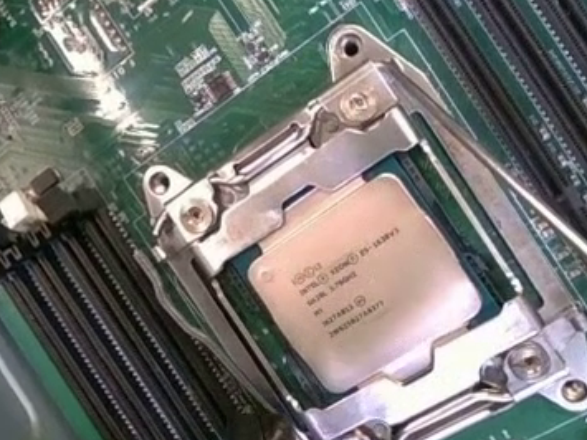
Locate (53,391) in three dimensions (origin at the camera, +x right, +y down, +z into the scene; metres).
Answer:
(-0.066, 0.047, 0.170)

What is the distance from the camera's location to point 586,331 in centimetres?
15.3

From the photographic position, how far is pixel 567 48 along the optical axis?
0.478 ft

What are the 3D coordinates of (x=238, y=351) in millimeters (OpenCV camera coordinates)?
(-14, 33, 162)

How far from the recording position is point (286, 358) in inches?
6.31

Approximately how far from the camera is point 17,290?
0.546 ft

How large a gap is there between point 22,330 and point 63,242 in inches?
1.14

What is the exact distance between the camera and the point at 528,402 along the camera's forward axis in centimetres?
15.6

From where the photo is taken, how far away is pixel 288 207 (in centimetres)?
15.2

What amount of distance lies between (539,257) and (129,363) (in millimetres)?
103

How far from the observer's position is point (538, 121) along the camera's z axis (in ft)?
0.486

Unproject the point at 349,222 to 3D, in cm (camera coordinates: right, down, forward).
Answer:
(1.2, 0.1, 15.0)

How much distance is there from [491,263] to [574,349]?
0.088 feet

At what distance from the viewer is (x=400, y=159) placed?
0.494 ft

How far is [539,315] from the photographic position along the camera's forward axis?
148 mm

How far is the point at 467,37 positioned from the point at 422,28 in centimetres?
1.1

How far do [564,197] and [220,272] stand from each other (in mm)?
78

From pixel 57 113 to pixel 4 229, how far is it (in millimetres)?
34
